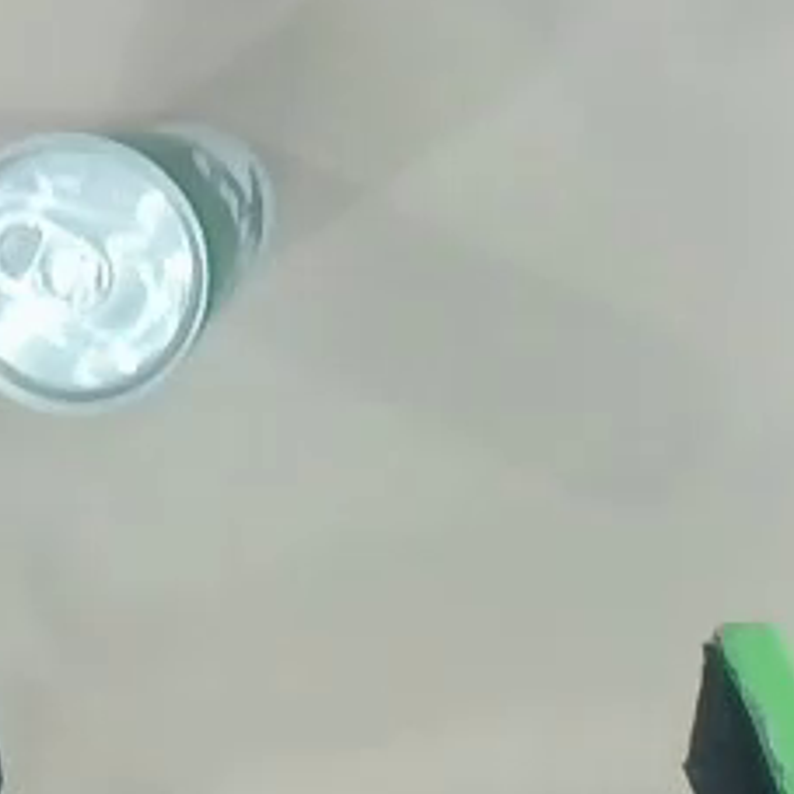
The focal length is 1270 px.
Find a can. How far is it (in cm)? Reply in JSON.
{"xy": [92, 246], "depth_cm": 22.6}
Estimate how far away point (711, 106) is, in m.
0.337
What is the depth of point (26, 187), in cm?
22.5
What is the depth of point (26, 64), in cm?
35.2
